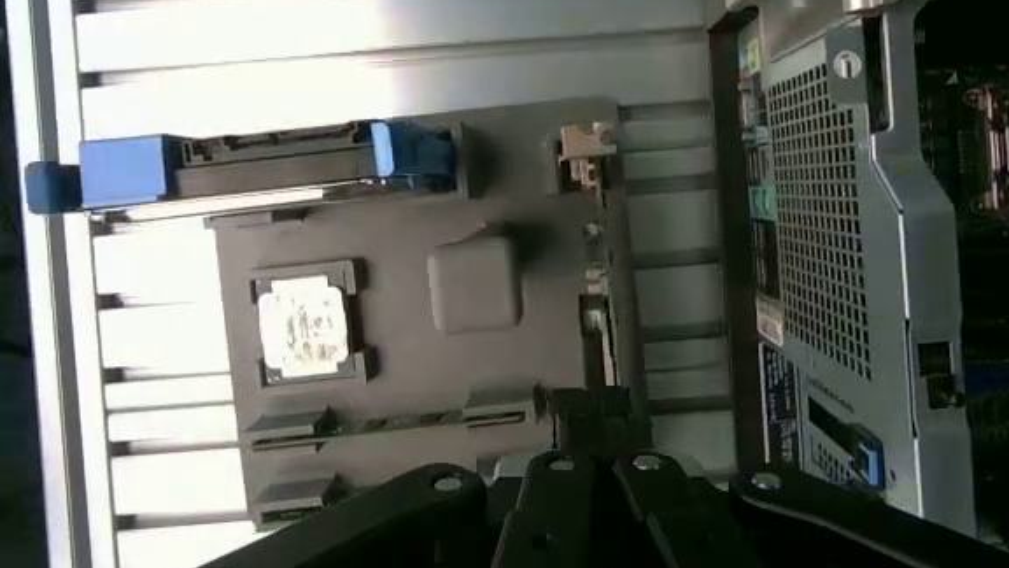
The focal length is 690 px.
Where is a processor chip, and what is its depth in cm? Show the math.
Position in the image: (302, 314)
Endpoints: (299, 279), (308, 375)
Apparent span = √((308 - 299)² + (375 - 279)²) = 96 px
Real span ≈ 4.9 cm
Depth = focal length · real span / apparent span = 690 · 4.9 / 96 = 35.2 cm
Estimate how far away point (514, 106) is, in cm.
36.3
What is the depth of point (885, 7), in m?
0.213
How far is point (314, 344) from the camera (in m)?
0.347
